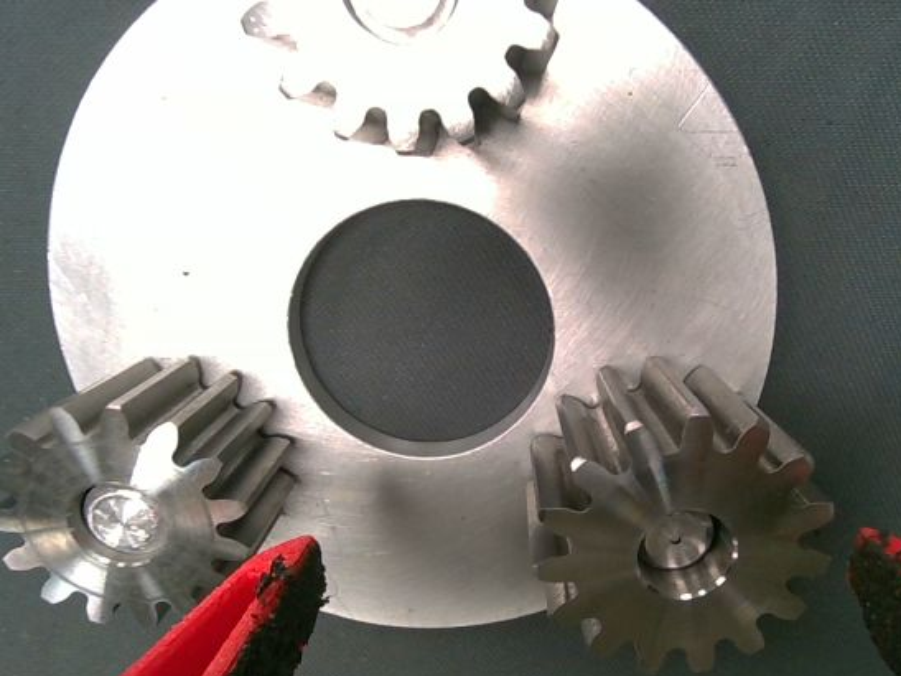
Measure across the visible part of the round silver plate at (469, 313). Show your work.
Actual size ≈ 13.6 cm
Edge pixels: (55, 313), (773, 313)
Apparent size = 773 − 55 = 718 px
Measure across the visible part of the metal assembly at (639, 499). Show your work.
Actual size ≈ 4.9 cm
Edge pixels: (564, 436), (780, 618)
Apparent size = √((780 − 564)² + (618 − 436)²) = 282 px
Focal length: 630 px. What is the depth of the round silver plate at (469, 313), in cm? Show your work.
Distance from the camera = focal length × actual size ÷ apparent size = 630 × 13.6 ÷ 718 = 11.9 cm
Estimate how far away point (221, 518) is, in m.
0.10
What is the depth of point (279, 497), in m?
0.12
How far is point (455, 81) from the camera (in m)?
0.10
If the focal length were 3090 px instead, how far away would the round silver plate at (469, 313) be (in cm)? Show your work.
Distance from the camera = focal length × actual size ÷ apparent size = 3090 × 13.6 ÷ 718 = 58.5 cm
